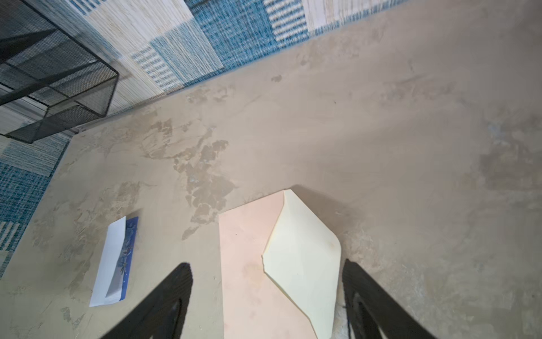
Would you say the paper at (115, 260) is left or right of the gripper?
left

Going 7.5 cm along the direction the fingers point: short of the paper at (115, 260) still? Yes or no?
yes

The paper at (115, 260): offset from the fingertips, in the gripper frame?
26.9 cm left / 20.5 cm down / 17.5 cm forward

